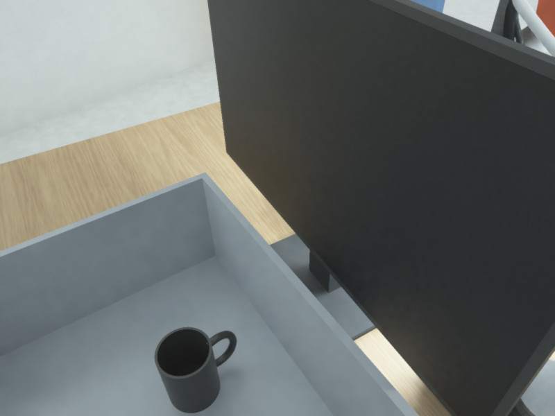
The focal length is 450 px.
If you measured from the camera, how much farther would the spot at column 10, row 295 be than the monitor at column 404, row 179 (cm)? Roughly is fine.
17 cm
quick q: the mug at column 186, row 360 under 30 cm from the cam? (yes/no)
no
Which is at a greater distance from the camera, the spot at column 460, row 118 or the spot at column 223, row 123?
the spot at column 223, row 123
